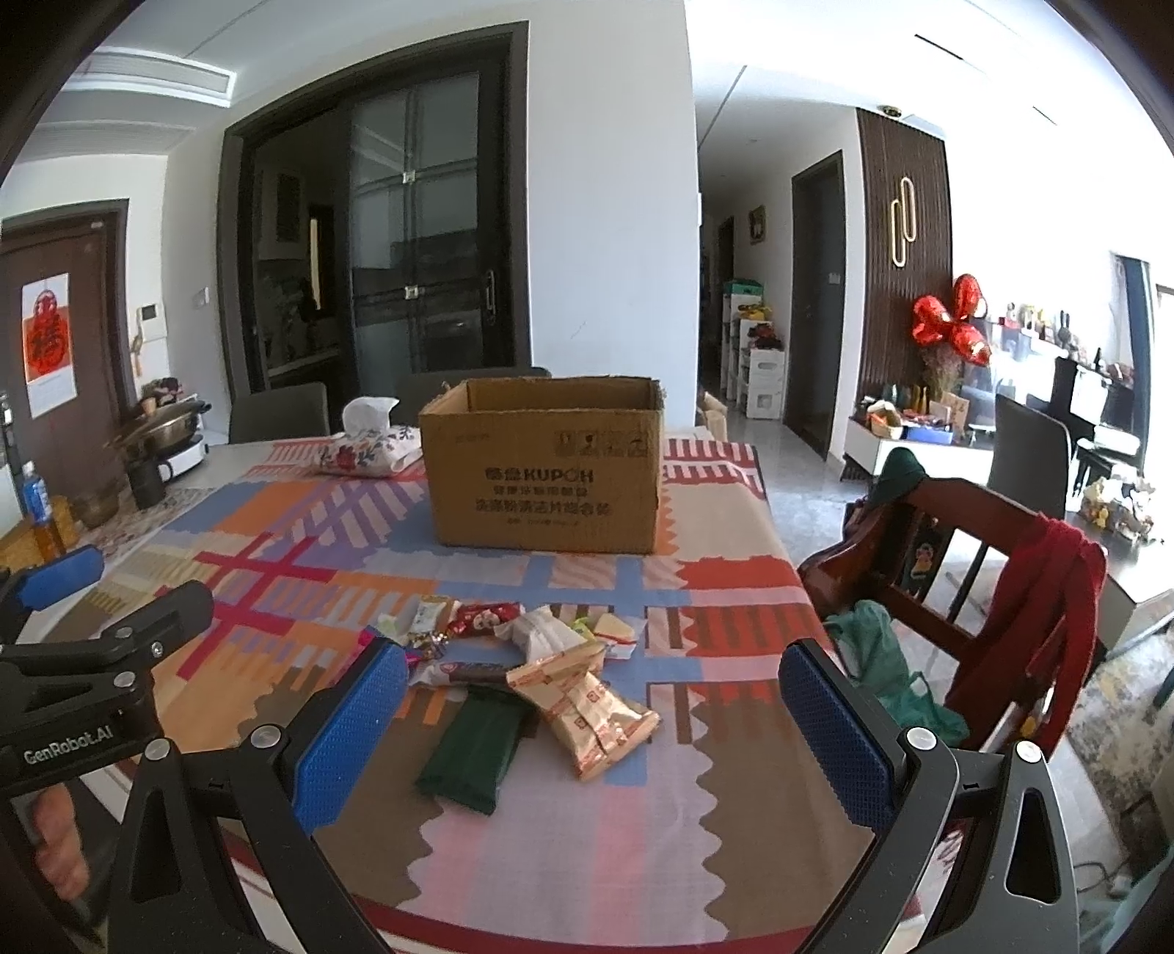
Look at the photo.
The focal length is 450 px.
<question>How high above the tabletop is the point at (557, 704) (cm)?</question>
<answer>3 centimeters.</answer>
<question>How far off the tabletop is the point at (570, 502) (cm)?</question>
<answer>6 centimeters.</answer>
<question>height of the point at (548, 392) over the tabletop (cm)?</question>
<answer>13 centimeters.</answer>
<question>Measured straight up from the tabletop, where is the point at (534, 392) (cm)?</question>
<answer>13 centimeters.</answer>
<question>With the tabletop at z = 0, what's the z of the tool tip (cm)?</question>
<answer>16 centimeters.</answer>
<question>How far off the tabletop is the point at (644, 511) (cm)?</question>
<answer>5 centimeters.</answer>
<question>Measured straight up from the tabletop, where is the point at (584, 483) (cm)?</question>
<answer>8 centimeters.</answer>
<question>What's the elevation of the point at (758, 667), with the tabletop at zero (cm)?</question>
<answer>0 centimeters.</answer>
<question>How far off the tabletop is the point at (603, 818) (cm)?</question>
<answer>0 centimeters.</answer>
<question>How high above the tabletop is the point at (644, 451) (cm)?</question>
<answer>11 centimeters.</answer>
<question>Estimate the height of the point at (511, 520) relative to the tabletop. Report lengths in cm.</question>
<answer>4 centimeters.</answer>
